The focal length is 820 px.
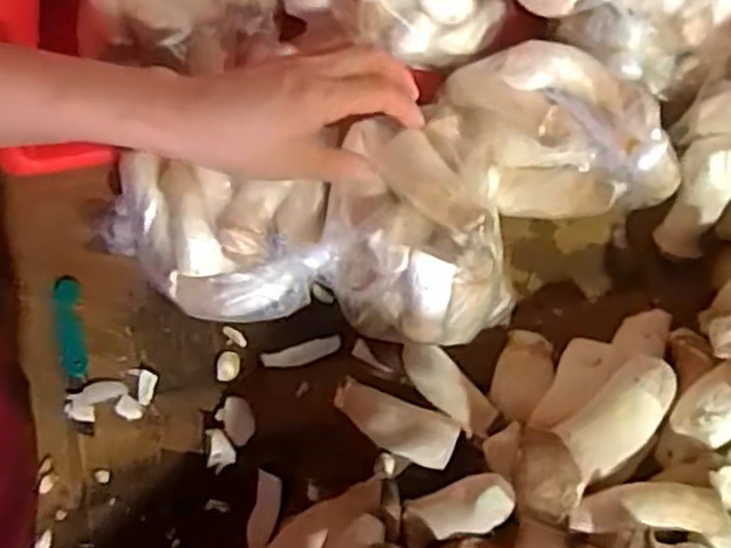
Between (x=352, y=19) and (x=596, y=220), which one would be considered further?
(x=596, y=220)

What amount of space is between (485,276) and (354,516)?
18.2 centimetres

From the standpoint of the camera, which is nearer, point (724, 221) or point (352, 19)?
point (352, 19)

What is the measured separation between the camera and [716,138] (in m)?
0.580

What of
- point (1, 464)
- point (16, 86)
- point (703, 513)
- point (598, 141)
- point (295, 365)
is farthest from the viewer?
point (295, 365)

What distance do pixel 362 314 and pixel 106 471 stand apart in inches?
8.50

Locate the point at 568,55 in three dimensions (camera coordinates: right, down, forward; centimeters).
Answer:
(13.4, -14.4, 54.7)

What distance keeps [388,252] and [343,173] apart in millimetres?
62

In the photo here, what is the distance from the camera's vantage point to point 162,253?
55.2 centimetres

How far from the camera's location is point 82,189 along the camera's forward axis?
64.2cm

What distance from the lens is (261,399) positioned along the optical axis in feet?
1.984

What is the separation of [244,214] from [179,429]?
0.170 meters

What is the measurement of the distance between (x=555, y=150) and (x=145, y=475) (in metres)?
0.372

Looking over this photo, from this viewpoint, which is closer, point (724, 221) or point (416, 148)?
point (416, 148)

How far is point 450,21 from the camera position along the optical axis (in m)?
0.576

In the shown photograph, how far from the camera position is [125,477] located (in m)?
0.587

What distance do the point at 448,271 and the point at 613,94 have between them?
6.38 inches

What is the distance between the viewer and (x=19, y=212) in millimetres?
631

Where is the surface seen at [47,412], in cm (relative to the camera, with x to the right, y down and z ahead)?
(-23.0, 10.1, 59.1)

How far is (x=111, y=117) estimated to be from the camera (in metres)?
0.449

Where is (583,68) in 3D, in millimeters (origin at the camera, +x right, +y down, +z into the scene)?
(144, -135, 547)

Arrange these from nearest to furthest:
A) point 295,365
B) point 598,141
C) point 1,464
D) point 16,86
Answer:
point 1,464
point 16,86
point 598,141
point 295,365

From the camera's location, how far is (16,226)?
0.625 m
